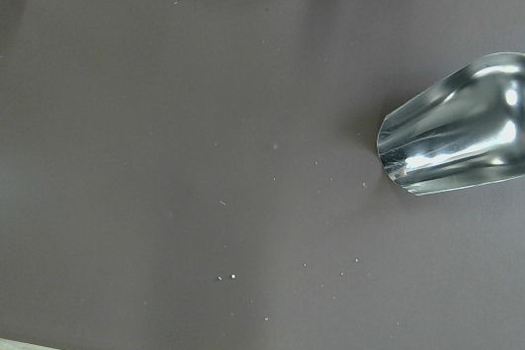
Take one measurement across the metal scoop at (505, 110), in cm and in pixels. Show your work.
True span ≈ 9.9 cm
Edge pixels: (494, 53), (519, 176)
Span in pixels = √((519 − 494)² + (176 − 53)²) = 126 px
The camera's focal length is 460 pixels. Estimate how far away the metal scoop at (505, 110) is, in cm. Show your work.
Distance = focal length × true span / span in pixels = 460 × 9.9 / 126 = 36.1 cm
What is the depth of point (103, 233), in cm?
37.5
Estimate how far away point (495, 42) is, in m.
0.397
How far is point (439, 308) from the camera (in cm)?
37.9
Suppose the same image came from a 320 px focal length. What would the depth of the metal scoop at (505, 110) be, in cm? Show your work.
Distance = focal length × true span / span in pixels = 320 × 9.9 / 126 = 25.1 cm
